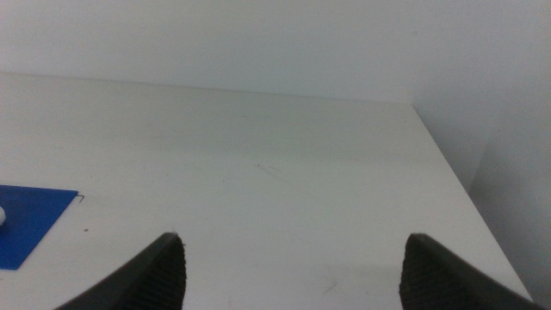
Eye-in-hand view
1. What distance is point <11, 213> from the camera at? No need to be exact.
35 cm.
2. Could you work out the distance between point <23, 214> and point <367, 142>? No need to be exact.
40 cm.
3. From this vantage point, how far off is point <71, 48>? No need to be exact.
63 cm.
